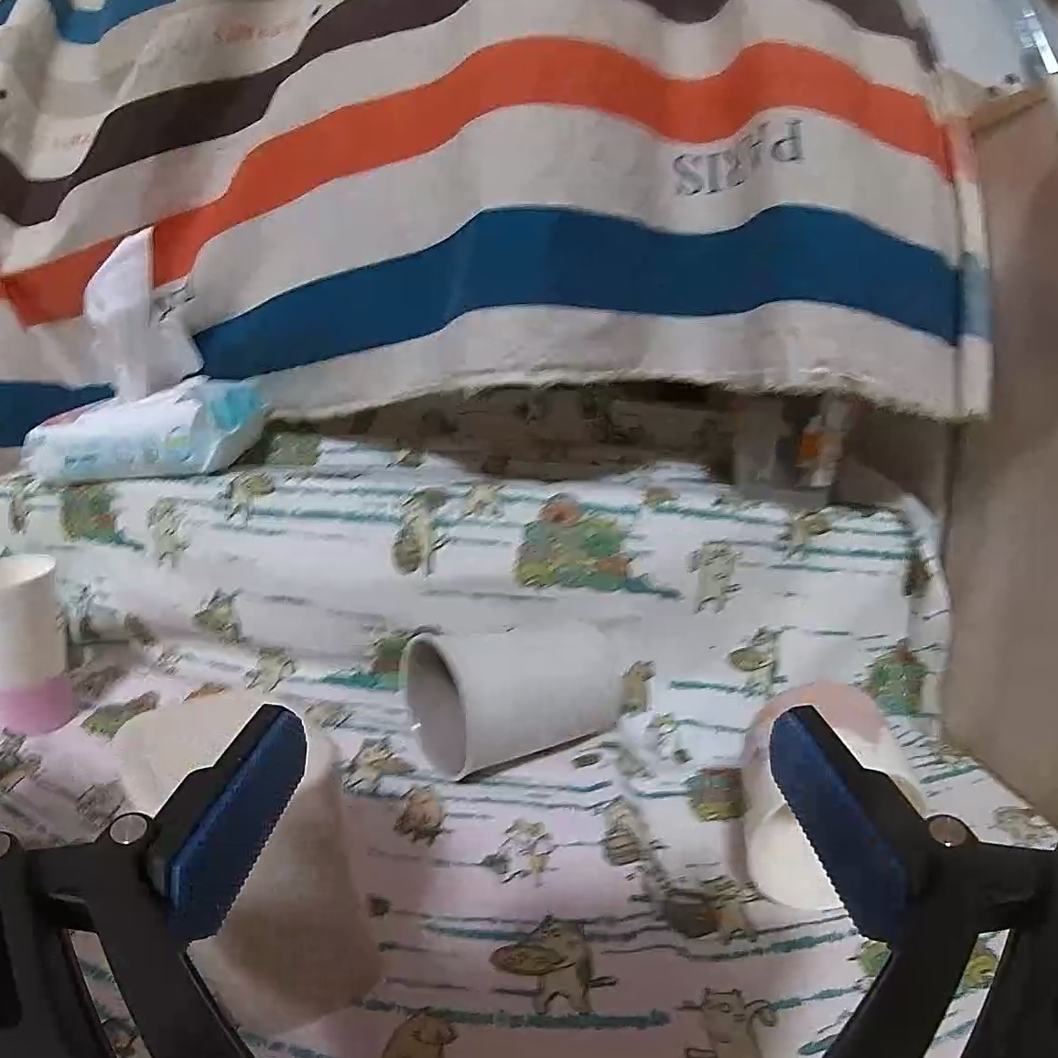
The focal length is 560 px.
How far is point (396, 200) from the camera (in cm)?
33.7
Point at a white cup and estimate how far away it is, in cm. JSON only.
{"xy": [505, 695], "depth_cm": 27.5}
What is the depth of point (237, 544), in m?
0.348
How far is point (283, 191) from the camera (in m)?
0.342
